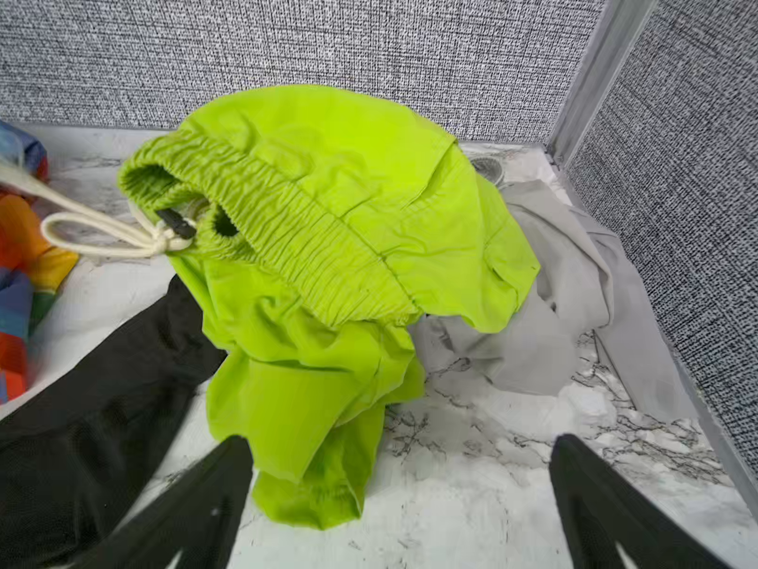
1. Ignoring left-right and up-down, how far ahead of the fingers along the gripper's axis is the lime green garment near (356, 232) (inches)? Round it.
4 in
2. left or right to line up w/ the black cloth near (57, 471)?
Left
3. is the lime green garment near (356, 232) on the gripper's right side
No
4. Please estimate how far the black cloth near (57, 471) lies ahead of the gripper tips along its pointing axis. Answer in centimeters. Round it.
6 cm
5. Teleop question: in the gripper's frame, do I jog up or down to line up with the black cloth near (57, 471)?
Down
